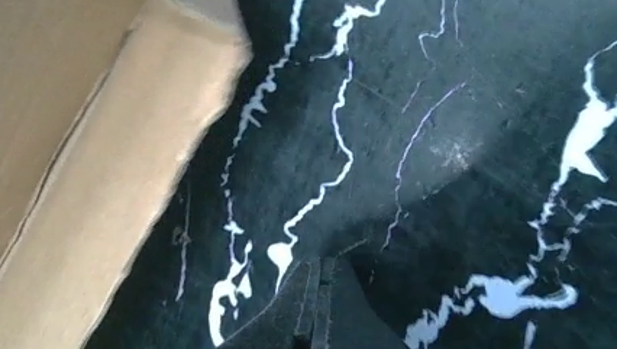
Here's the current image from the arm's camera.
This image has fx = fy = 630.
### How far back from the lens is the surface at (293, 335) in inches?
Approximately 3.7in

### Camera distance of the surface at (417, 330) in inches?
Approximately 5.8in

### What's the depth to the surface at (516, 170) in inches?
Approximately 5.0in

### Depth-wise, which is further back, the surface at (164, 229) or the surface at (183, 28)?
The surface at (164, 229)

